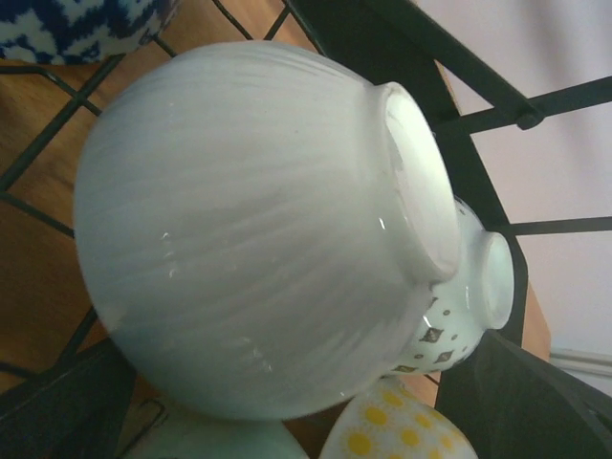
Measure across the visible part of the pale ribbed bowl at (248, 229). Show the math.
Actual span ≈ 8.9 cm
Edges: (206, 46), (326, 406)
Apparent span = √((326 - 206)² + (406 - 46)²) = 379 px
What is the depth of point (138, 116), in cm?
7.8
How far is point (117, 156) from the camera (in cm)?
7.6
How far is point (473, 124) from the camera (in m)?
0.185
